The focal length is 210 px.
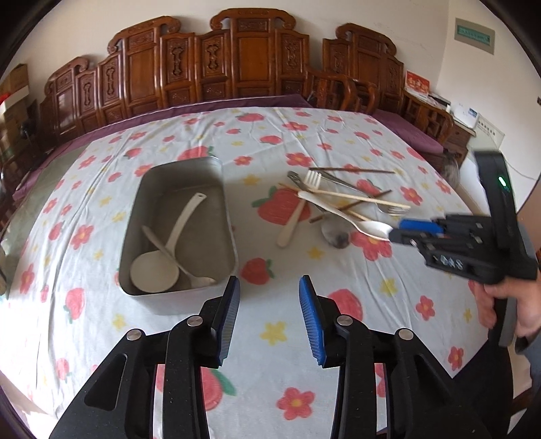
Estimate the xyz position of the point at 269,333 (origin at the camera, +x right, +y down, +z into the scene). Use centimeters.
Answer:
(-0.1, 10.4, 18.9)

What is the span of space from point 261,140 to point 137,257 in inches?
14.30

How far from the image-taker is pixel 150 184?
0.897 feet

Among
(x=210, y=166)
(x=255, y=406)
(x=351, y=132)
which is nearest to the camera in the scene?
(x=255, y=406)

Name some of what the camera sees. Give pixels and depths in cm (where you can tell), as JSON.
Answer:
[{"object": "cream ladle", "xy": [155, 268], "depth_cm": 20.3}, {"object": "white plastic spoon", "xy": [341, 212], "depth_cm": 28.4}, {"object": "grey metal tray", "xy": [225, 216]}]

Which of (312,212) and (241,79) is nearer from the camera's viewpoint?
(312,212)

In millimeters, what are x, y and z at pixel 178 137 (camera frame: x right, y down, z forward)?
(-234, -235, 456)

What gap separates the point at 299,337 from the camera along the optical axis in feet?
0.61

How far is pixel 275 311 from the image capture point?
20.5cm

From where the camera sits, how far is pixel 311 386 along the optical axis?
153 millimetres

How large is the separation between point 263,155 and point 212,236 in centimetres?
21.4

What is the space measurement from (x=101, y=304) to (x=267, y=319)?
0.685ft

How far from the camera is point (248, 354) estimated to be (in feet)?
0.57

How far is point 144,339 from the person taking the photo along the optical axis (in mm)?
64

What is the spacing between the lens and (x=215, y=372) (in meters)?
0.16

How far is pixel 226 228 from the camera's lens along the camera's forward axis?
0.27 meters

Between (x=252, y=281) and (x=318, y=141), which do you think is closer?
(x=252, y=281)

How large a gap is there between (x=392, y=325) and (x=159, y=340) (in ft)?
0.76
